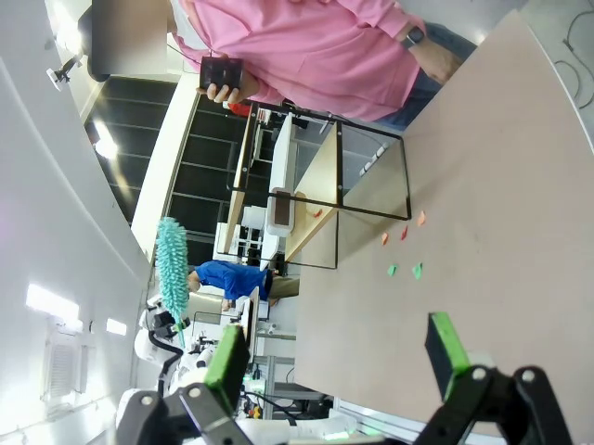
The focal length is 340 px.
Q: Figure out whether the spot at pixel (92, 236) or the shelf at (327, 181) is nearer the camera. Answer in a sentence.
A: Between the shelf at (327, 181) and the spot at pixel (92, 236), the one closer to the camera is the shelf at (327, 181).
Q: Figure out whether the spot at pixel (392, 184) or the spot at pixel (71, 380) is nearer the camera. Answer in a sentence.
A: Between the spot at pixel (71, 380) and the spot at pixel (392, 184), the one closer to the camera is the spot at pixel (392, 184).
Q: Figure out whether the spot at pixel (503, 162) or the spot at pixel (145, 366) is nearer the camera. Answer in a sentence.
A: Between the spot at pixel (145, 366) and the spot at pixel (503, 162), the one closer to the camera is the spot at pixel (503, 162).
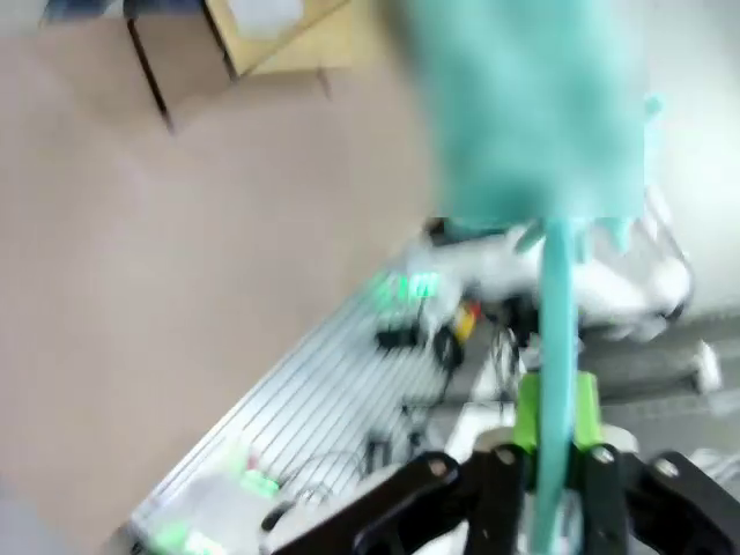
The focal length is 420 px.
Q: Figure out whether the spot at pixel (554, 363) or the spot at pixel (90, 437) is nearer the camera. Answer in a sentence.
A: Between the spot at pixel (90, 437) and the spot at pixel (554, 363), the one closer to the camera is the spot at pixel (554, 363).
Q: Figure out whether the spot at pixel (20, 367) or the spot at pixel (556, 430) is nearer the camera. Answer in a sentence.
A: Between the spot at pixel (556, 430) and the spot at pixel (20, 367), the one closer to the camera is the spot at pixel (556, 430).
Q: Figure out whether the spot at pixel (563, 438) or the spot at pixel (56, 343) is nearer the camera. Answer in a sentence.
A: Between the spot at pixel (56, 343) and the spot at pixel (563, 438), the one closer to the camera is the spot at pixel (563, 438).
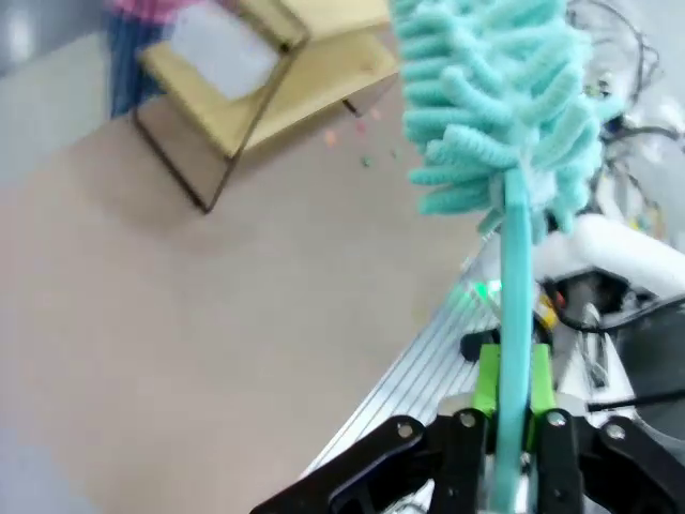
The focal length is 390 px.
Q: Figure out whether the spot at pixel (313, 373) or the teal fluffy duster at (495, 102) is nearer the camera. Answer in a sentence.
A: Between the teal fluffy duster at (495, 102) and the spot at pixel (313, 373), the one closer to the camera is the teal fluffy duster at (495, 102).
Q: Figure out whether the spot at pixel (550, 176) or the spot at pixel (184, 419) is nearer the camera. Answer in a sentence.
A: Between the spot at pixel (184, 419) and the spot at pixel (550, 176), the one closer to the camera is the spot at pixel (550, 176).
